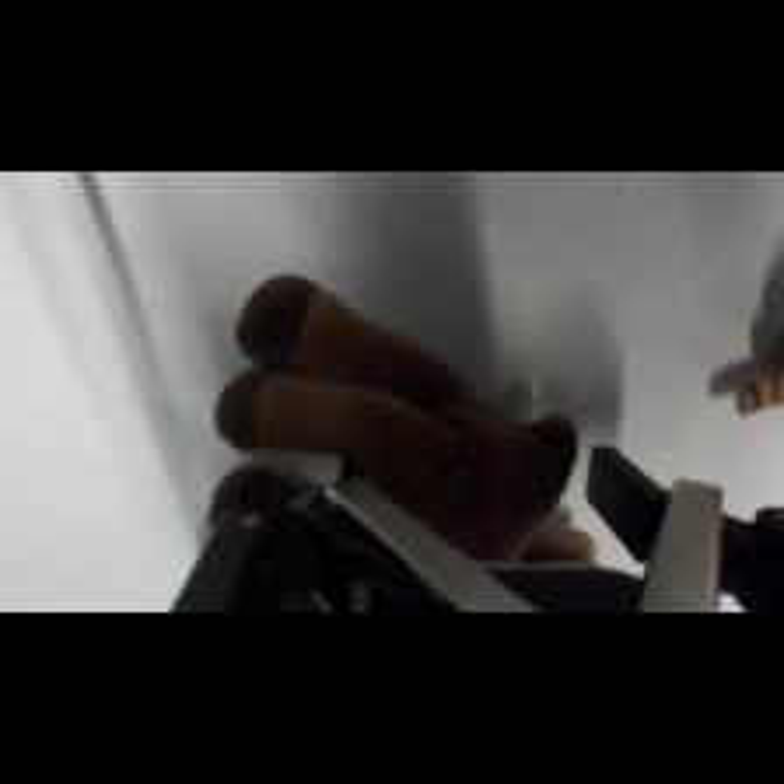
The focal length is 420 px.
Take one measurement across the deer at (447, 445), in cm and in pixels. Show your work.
Real size ≈ 11.5 cm
Edge pixels: (244, 351), (558, 497)
Size in pixels = √((558 − 244)² + (497 − 351)²) = 346 px
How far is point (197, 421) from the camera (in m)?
0.167
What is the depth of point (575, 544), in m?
0.161
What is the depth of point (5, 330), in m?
0.154
